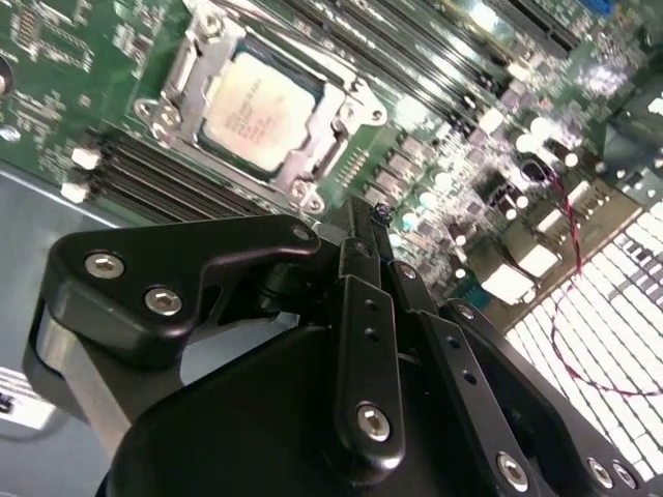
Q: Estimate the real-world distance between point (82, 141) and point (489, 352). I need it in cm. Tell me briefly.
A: Straight line: 18.7 cm.
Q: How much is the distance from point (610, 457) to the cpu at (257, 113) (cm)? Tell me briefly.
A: About 17.1 cm, straight-line.
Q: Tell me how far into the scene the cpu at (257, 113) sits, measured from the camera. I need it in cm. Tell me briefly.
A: Looks like 18.5 cm.
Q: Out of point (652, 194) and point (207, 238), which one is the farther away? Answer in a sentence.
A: That's point (652, 194).
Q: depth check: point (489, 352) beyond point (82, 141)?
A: No
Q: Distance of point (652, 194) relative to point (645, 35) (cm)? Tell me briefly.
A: Estimated: 6.8 cm.
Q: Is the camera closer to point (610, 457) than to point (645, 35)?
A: Yes
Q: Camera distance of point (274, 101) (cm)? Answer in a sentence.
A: The depth is 18.2 cm.
